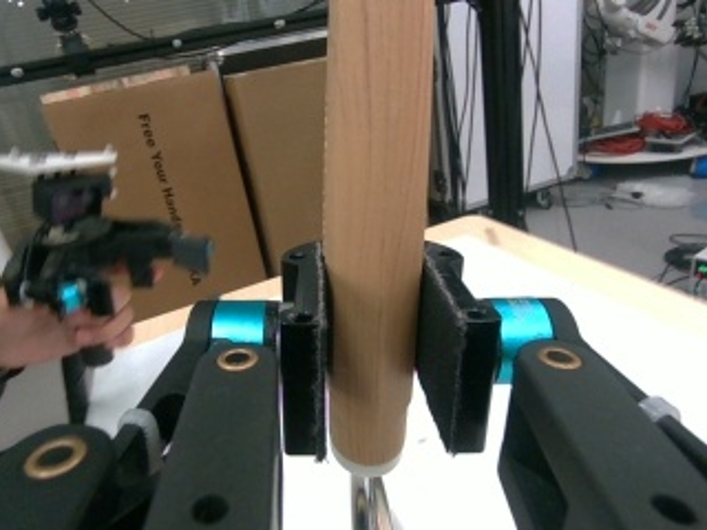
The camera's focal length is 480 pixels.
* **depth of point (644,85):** 281.7 cm
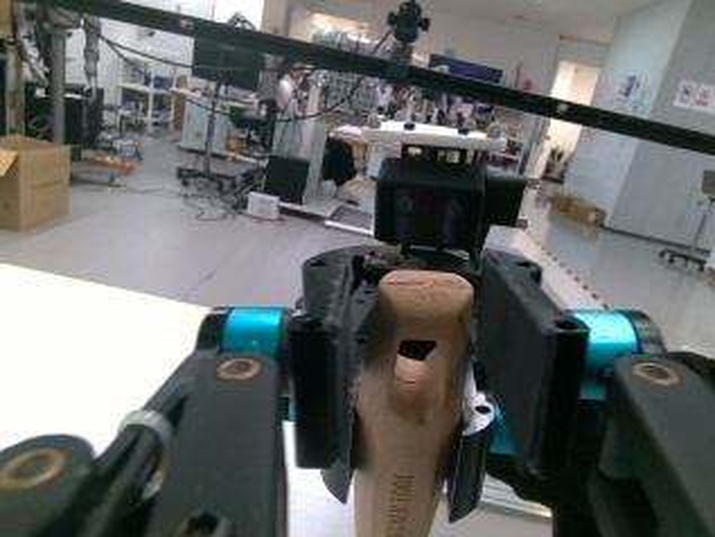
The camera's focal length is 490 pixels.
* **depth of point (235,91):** 373.5 cm
